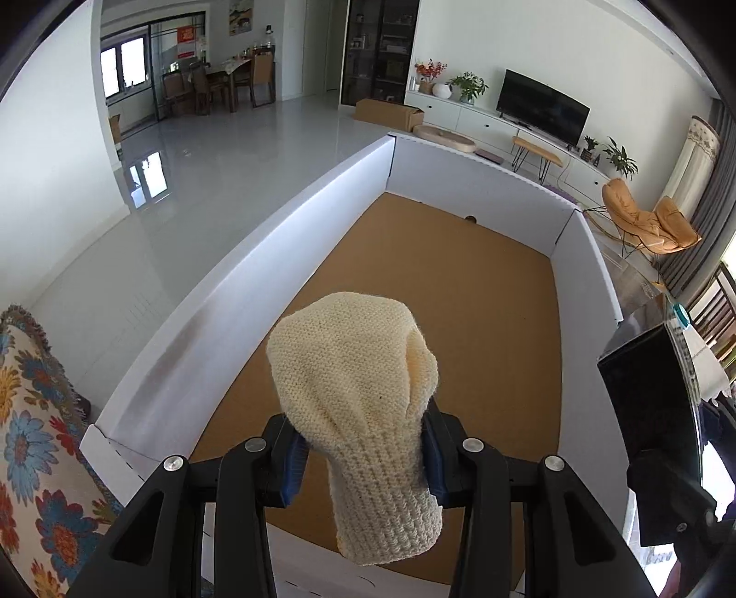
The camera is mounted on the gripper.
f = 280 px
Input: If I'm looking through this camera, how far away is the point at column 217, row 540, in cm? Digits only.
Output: 4.3
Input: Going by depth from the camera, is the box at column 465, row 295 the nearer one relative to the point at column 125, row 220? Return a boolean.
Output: True
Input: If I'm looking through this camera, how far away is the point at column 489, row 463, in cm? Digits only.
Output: 6.9
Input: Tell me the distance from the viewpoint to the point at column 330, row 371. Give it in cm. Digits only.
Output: 8.7
